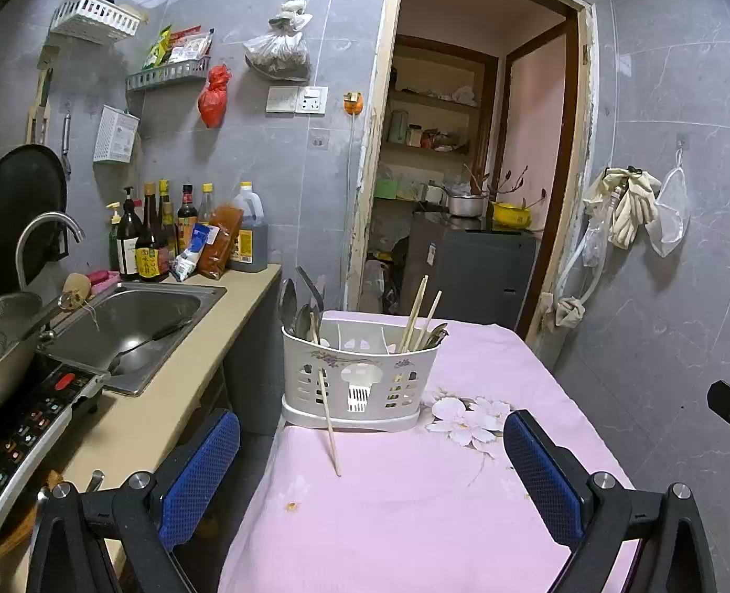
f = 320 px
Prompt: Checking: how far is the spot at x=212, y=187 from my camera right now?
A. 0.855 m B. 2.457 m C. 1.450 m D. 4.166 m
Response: A. 0.855 m

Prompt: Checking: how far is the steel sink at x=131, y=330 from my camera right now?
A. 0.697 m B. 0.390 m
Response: A. 0.697 m

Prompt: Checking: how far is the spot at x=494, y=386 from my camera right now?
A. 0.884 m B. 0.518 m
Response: B. 0.518 m

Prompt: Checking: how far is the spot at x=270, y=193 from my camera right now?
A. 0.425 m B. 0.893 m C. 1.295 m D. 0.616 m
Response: B. 0.893 m

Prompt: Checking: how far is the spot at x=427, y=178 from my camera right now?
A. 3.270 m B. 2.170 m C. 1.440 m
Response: B. 2.170 m

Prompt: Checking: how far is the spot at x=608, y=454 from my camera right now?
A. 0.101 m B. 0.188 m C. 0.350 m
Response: C. 0.350 m

